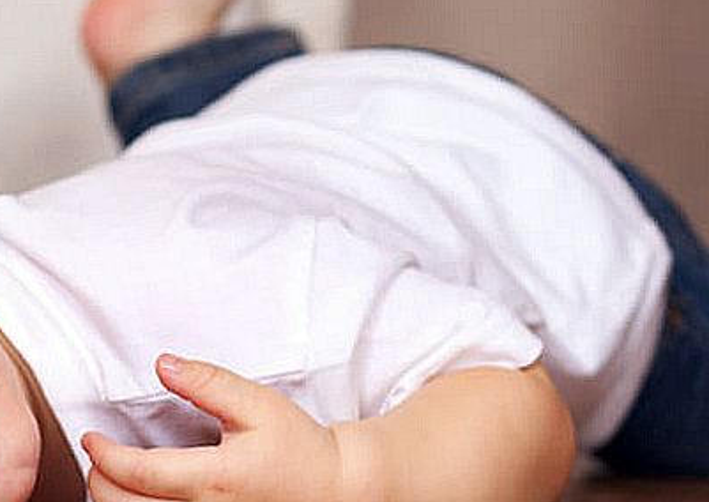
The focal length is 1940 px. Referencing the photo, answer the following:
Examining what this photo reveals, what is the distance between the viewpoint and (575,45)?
2.31 metres

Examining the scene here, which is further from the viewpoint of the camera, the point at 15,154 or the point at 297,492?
the point at 15,154

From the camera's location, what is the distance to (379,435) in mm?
782

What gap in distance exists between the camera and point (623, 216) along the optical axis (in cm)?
108

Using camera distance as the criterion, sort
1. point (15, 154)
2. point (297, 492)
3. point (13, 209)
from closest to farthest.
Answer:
point (297, 492) < point (13, 209) < point (15, 154)

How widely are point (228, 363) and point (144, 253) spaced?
67 mm

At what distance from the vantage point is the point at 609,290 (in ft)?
3.39

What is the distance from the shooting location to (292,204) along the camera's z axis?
938 mm

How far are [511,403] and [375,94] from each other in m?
0.31

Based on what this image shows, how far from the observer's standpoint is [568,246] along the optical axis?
104 cm

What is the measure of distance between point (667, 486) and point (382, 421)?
0.38 m

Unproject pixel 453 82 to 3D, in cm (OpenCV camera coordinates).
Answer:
(6, -10, 112)

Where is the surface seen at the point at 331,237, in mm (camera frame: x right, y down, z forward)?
(-10, -6, 860)

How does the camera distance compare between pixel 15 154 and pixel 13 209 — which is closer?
pixel 13 209

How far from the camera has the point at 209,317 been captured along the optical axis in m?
0.83

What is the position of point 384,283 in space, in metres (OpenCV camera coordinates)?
(0.01, 0.01, 0.85)

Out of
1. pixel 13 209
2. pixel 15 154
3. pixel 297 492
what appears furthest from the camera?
pixel 15 154

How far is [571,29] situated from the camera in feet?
7.55

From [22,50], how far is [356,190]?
18.5 inches

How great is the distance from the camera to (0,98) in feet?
4.47

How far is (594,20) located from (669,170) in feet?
0.71

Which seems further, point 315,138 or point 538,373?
point 315,138

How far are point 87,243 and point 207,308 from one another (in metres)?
0.07
